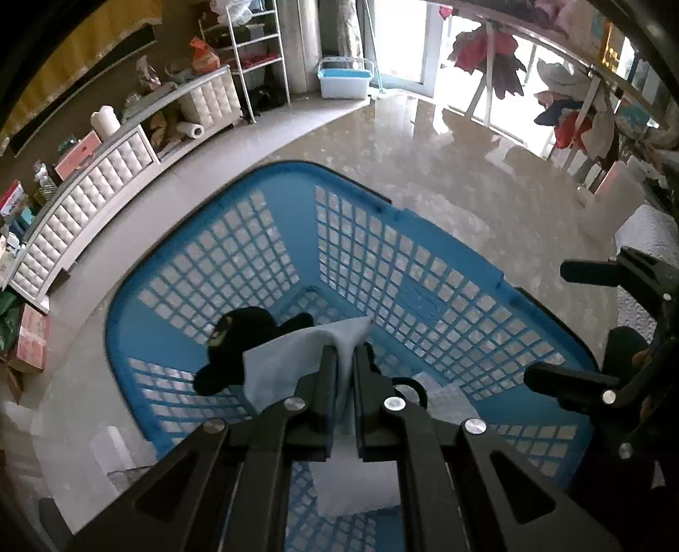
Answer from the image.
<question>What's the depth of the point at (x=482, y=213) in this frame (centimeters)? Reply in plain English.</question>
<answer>From the lens, the point at (x=482, y=213) is about 30.9 cm away.</answer>
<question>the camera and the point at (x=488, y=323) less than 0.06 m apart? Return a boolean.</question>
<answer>false</answer>
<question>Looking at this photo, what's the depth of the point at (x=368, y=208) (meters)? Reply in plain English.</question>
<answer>The distance between the lens and the point at (x=368, y=208) is 0.144 m.</answer>
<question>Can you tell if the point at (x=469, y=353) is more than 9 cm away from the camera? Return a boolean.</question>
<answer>true</answer>
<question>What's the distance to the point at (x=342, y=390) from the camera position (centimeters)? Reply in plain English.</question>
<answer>The z-distance from the camera to the point at (x=342, y=390) is 10.8 cm.</answer>
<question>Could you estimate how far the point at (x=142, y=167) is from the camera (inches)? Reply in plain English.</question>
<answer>The point at (x=142, y=167) appears at a camera distance of 38.4 in.</answer>
